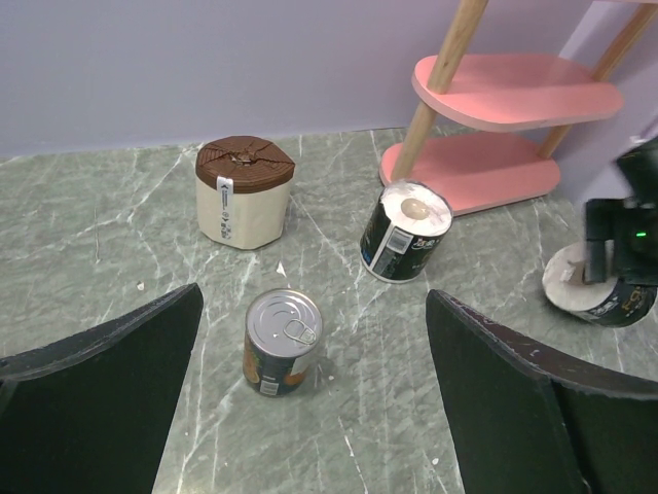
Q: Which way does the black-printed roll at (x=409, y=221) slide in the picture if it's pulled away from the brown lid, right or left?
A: right
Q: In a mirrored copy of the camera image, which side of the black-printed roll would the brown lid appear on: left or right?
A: right
